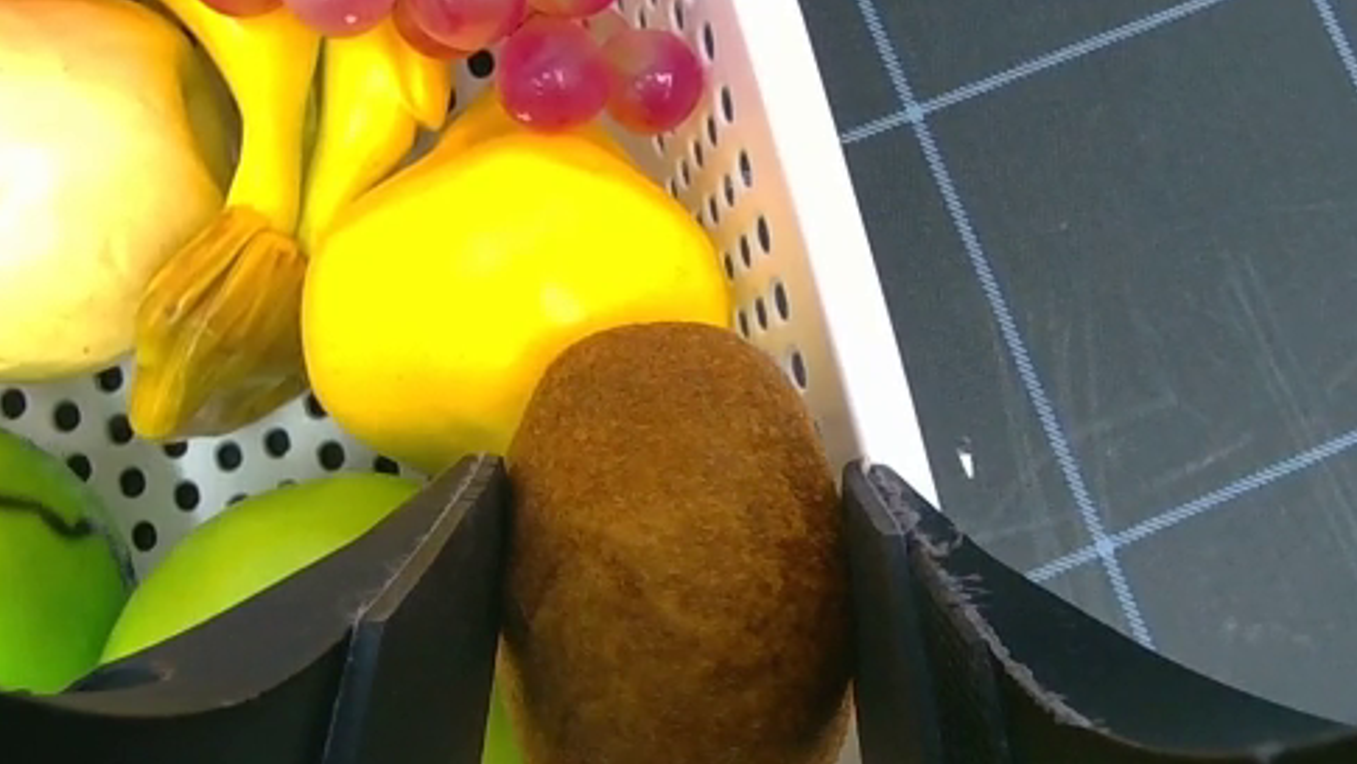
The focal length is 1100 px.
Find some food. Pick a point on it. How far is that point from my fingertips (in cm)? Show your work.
Where the fingertips would meet: pixel (674, 498), depth ≈ 14.9 cm
Food: pixel (675, 675), depth ≈ 12.3 cm
Forward = object depth − fingertip depth = 12.3 − 14.9 = -2.6 cm
Right of the fingertips ≈ 0.1 cm
Down from the fingertips ≈ 1.7 cm
Distance = √(forward² + right² + down²) = √((-2.6)² + 0.1² + 1.7²) = 3.1 cm
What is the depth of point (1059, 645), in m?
0.085
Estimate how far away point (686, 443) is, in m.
0.134
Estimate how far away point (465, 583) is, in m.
0.114
